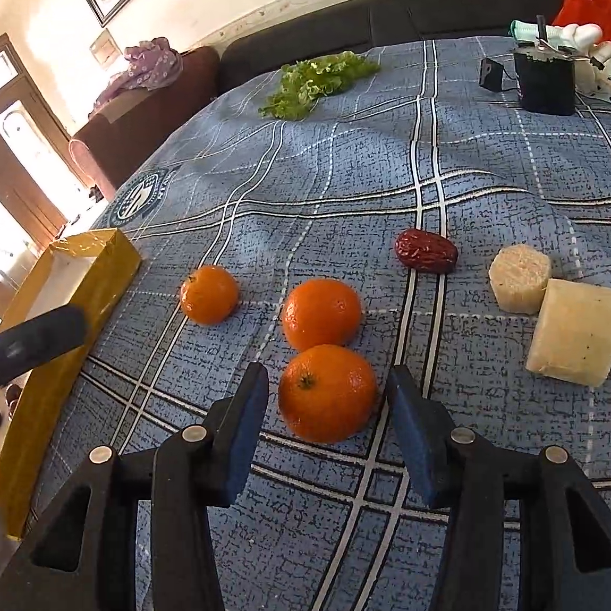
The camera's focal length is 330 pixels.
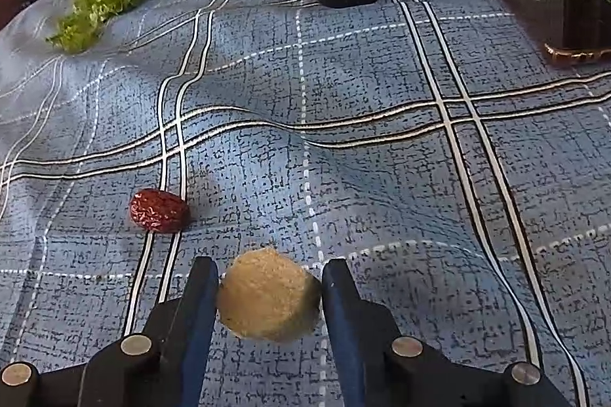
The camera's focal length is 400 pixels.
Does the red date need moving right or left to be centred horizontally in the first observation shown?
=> left
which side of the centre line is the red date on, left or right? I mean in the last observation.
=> left
